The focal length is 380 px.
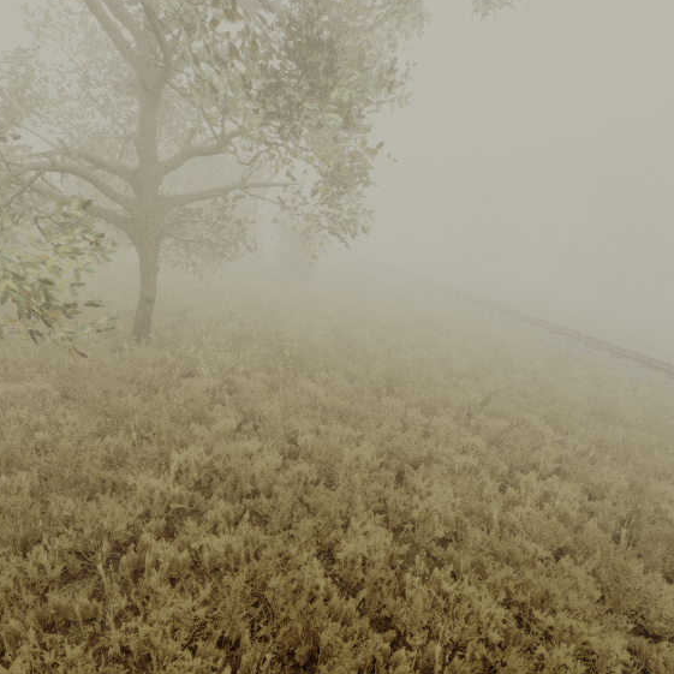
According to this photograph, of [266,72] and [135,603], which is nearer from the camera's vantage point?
[135,603]

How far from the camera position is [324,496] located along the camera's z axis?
4743 mm

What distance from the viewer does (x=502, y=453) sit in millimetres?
7690

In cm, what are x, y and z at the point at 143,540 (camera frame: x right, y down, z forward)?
(-208, 219, 407)

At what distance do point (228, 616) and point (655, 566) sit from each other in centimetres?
572

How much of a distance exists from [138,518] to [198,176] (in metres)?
16.1

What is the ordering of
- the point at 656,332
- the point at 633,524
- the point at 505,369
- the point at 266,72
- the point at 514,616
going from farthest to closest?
the point at 656,332, the point at 505,369, the point at 633,524, the point at 266,72, the point at 514,616

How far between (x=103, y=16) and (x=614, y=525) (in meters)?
12.1

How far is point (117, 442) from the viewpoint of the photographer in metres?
5.42

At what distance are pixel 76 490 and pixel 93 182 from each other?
19.1 ft

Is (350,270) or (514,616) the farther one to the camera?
(350,270)

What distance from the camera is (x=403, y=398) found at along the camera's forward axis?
30.2 ft

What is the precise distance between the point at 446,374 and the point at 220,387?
245 inches

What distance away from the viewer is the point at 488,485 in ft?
20.6

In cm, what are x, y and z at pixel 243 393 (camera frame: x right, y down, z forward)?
(-185, 114, 761)

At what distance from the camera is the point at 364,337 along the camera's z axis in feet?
42.8

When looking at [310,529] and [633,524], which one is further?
[633,524]

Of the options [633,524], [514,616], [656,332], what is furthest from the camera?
[656,332]

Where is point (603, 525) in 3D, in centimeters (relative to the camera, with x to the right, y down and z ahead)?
(423, 300, 599)

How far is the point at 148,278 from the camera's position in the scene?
346 inches
